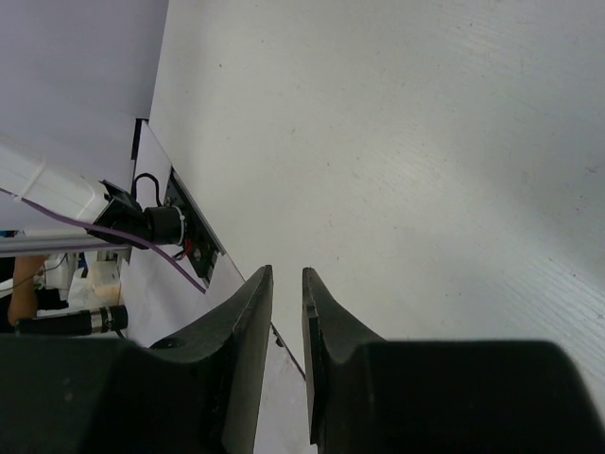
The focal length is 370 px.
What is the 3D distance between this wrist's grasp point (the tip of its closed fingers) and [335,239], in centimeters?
20.5

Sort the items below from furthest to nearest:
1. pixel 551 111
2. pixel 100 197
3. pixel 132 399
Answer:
pixel 100 197 → pixel 551 111 → pixel 132 399

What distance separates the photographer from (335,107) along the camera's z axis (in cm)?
34.3

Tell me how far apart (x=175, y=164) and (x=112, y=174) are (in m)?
0.275

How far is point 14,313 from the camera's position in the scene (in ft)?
3.672

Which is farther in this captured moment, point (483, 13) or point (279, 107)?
point (279, 107)

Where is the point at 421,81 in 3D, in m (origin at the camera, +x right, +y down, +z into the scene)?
(0.088, -0.112, 0.272)

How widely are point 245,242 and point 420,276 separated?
25.8 centimetres

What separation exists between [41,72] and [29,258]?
80.6 cm

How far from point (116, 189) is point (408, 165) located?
42.7 centimetres

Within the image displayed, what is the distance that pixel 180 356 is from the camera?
41mm

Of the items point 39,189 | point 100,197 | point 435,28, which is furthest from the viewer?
point 100,197

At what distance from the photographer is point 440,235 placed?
0.874 feet

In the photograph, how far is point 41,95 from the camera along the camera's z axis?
2.194 ft

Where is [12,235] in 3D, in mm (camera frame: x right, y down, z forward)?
(-622, 7, 785)

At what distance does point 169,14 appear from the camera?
25.77 inches

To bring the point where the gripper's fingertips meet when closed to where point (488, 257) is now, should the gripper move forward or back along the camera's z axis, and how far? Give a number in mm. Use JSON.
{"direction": "forward", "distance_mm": 91}

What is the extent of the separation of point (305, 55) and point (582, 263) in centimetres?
30.0

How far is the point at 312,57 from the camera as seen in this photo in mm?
364

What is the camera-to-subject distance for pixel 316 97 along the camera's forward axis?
0.362 meters

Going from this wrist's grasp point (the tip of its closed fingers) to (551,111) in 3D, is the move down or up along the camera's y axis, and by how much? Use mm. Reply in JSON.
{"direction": "up", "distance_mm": 86}

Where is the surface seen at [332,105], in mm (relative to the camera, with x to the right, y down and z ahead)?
(27, -119, 345)

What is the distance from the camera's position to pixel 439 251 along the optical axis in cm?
26.8

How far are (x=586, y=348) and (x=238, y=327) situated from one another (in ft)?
0.688

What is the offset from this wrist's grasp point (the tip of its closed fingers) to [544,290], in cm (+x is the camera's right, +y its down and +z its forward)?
(14.8, 1.8, 6.6)

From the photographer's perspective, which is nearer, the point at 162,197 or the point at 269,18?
the point at 269,18

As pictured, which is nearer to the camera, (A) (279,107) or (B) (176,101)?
(A) (279,107)
